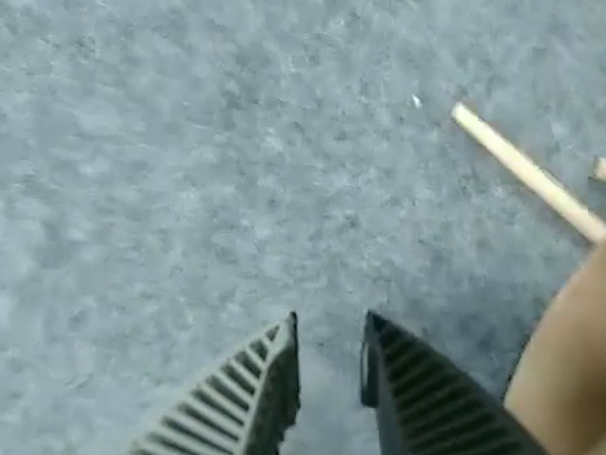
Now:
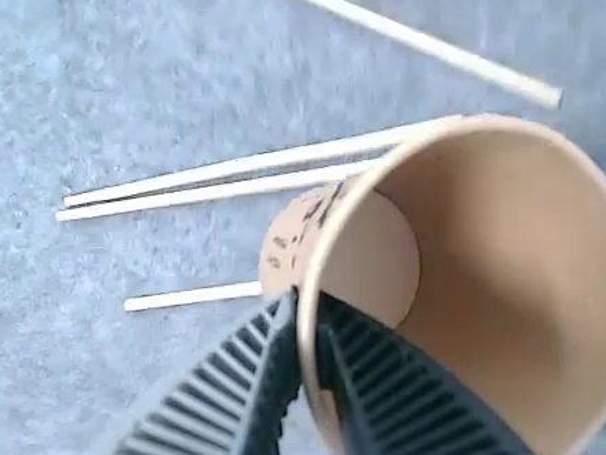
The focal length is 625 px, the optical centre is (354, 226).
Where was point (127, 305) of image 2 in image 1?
out of view
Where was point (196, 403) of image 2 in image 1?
on the gripper
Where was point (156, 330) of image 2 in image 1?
out of view
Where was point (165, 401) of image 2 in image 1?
on the gripper
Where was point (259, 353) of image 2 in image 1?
on the gripper
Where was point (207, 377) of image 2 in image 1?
on the gripper
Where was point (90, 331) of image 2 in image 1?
out of view
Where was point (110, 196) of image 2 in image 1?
out of view
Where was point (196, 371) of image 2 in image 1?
on the gripper
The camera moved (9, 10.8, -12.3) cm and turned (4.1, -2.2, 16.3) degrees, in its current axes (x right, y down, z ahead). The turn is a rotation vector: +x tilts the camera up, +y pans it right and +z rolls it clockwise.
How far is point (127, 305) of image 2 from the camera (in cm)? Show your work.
In image 1: out of view, so can't triangulate
Estimated depth ≈ 28.6 cm
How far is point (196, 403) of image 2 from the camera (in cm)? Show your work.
In image 1: it moves with the camera, so can't triangulate
Estimated depth ≈ 9.7 cm
